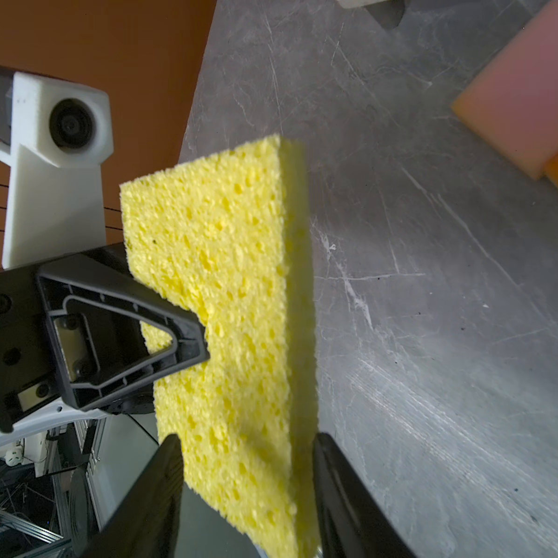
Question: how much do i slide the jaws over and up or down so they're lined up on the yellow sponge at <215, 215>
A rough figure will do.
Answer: 0 inches left; 2 inches up

